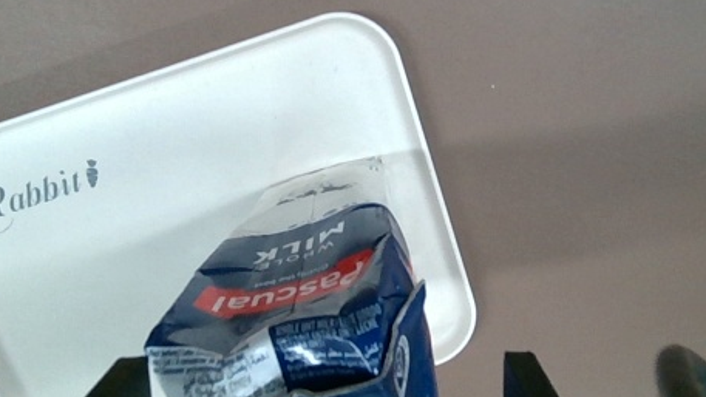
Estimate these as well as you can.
Which horizontal and vertical shift centers the end effector on the carton at (x=294, y=346)? 0.7 centimetres left / 1.1 centimetres up
How much reach is still needed along the approach axis to get level with the tray at (x=101, y=221)? around 19.1 centimetres
For alignment with the tray at (x=101, y=221), what lateral step should the arm take? 14.5 centimetres left
